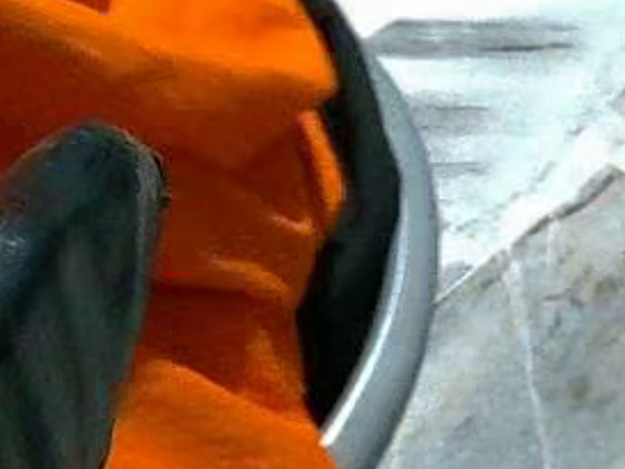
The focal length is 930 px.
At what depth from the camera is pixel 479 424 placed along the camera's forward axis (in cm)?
88.1

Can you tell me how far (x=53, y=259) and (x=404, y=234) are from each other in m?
0.194

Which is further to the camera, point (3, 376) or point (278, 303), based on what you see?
point (278, 303)

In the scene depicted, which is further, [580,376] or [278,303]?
[580,376]

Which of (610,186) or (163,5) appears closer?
(163,5)

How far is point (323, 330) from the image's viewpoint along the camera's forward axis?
23.9 centimetres

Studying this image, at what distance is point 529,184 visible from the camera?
3.556ft

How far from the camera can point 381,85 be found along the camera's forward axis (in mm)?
292

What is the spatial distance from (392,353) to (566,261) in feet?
2.676

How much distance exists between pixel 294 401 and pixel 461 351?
73.7cm

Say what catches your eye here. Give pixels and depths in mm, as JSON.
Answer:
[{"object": "basin", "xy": [385, 298], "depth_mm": 249}]

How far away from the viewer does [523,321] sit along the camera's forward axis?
3.152ft

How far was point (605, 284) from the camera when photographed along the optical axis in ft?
3.290

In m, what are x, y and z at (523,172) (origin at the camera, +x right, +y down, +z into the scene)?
(0.253, -0.074, 1.093)

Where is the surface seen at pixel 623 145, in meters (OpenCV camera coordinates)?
(0.397, -0.113, 1.147)

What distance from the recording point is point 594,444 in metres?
0.880

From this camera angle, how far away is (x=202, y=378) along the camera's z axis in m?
0.198

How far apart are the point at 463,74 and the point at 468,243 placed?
0.940 ft
